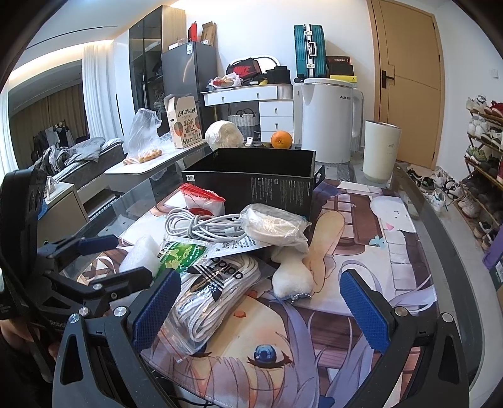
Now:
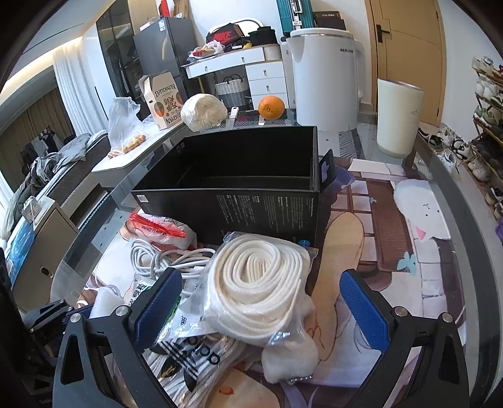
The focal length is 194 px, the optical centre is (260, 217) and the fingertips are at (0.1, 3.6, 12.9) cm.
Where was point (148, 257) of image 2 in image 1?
[184, 221]
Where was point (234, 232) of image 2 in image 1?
[257, 203]
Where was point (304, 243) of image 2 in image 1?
[302, 217]
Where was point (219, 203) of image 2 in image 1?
[251, 183]
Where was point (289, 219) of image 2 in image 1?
[294, 198]
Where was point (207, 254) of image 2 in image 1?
[234, 218]
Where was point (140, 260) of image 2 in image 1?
[175, 224]
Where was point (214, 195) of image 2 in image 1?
[249, 177]
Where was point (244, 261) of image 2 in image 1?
[267, 210]
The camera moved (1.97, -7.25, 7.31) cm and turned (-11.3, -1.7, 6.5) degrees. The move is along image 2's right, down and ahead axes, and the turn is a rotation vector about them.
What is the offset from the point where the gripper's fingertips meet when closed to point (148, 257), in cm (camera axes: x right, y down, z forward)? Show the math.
Match in image 1: (184, 221)
Lens distortion: too large to triangulate
Depth ≈ 17.8 cm
Right of the camera ≈ -12.0 cm
Down from the camera ≈ 4.3 cm
Offset = (right, down, depth) − fingertips = (-12.0, 4.3, 17.8) − (0.1, 3.6, 12.9) = (-12.1, 0.7, 4.9) cm
Is that point where the fingertips would close? no
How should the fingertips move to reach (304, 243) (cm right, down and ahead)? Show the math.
Match in image 1: (302, 217)
Lens distortion: small
Without the rotation = (302, 217) rotated by (11.3, 1.7, -6.5) degrees = (307, 173)
Disparity in y = 173 − 243 = -70 px
Pixels from centre = 173 − 217 = -44 px
Depth = (focal length × move down − pixels from centre × move ahead) / disparity = (194 × (-7.25) − (-44) × 7.31) / (-70) = (-1406.5 − (-321.64)) / (-70) = -1084.86 / (-70) = 15.5 cm
Right of the camera = (x − centre x) × depth / focal length = (304 − 260) × 15.5 / 194 = 3.5 cm
Down from the camera = (y − centre y) × depth / focal length = (243 − 217) × 15.5 / 194 = 2.1 cm
Offset = (right, down, depth) − fingertips = (3.5, 2.1, 15.5) − (0.1, 3.6, 12.9) = (3.4, -1.5, 2.6) cm
Is that point where the fingertips would close? no
